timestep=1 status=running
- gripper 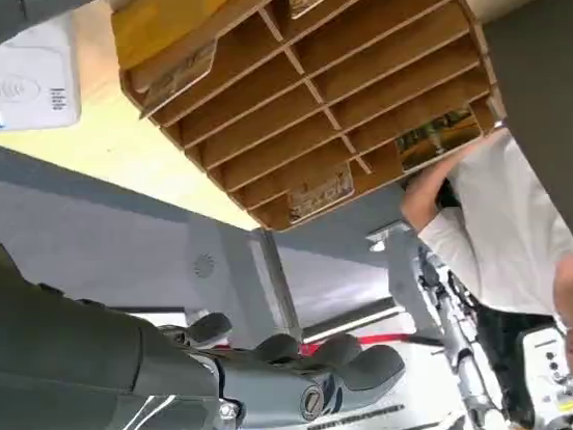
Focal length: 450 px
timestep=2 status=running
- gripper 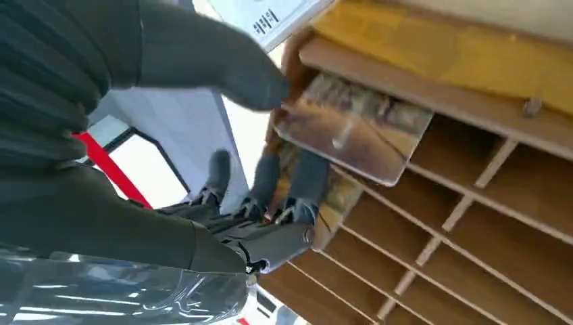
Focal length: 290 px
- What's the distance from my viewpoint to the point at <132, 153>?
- Its depth is about 306.9cm.
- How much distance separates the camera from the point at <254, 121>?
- Its depth is about 33.1cm.
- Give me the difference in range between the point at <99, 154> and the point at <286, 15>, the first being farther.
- by 73.2cm
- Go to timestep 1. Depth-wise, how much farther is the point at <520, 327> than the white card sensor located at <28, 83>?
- About 165.1cm.
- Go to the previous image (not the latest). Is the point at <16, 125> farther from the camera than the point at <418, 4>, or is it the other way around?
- The point at <16, 125>, I'd say.
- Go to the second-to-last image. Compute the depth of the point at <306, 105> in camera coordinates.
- Roughly 31.3cm from the viewpoint.
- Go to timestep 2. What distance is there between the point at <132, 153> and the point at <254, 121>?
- Somewhere around 316.5cm.
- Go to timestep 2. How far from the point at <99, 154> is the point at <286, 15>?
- ~94.0cm
